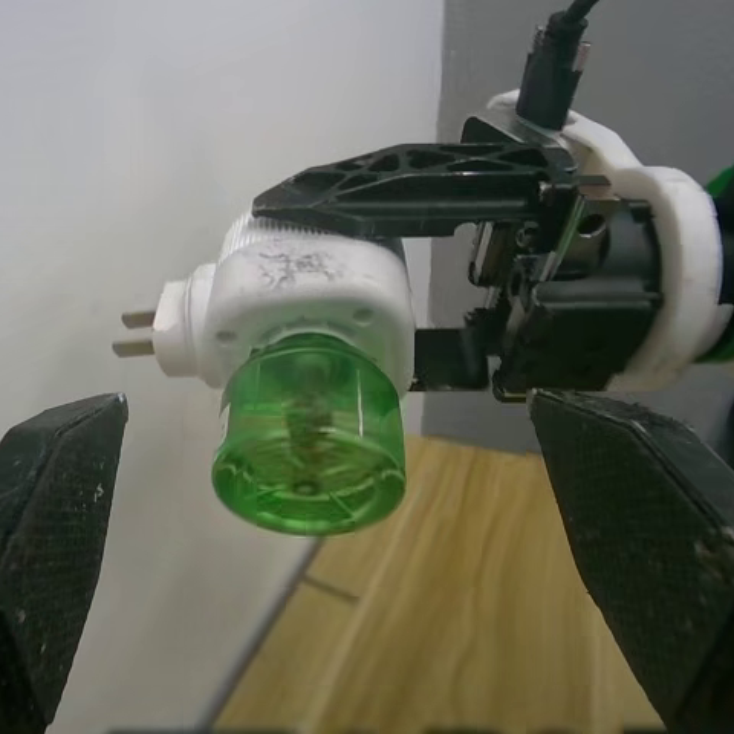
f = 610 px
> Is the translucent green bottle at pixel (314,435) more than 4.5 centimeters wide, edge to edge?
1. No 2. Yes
1
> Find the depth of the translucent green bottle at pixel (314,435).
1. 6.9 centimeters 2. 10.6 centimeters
2
